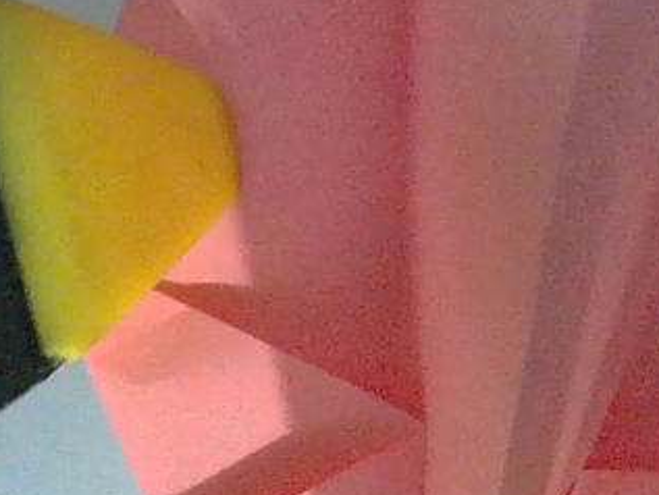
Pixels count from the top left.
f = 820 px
1. Check whether the distance from the camera to the spot at pixel column 445, row 55 is below 0.05 m.
No
2. Check whether the distance from the camera to the spot at pixel column 188, row 159 is below 0.061 m.
No
3. Check whether the distance from the camera to the spot at pixel column 639, row 105 is below 0.08 m.
No
4. Check whether the distance from the camera to the spot at pixel column 364, row 267 is below 0.2 m.
Yes
5. Check whether the distance from the camera to the spot at pixel column 96, row 473 is below 0.3 m.
Yes
6. Check whether the distance from the camera to the spot at pixel column 614, row 285 is below 0.08 m.
No
7. How far does the spot at pixel column 73, row 441 lie from the point of view of this shot? Answer in a sentence.
The distance between the lens and the spot at pixel column 73, row 441 is 0.150 m.
